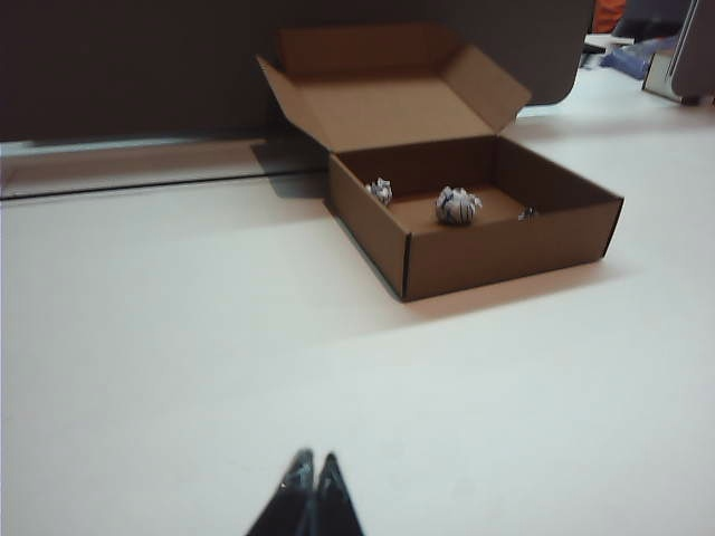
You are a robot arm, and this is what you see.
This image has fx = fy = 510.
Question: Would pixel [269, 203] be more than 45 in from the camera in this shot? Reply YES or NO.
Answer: NO

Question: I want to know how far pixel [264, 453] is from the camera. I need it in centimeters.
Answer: 28.3 cm

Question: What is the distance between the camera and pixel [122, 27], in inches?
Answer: 23.2 in

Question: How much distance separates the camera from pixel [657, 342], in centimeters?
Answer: 37.1 cm

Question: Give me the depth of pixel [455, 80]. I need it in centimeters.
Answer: 65.0 cm

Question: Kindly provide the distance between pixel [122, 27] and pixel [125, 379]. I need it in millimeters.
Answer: 457 mm

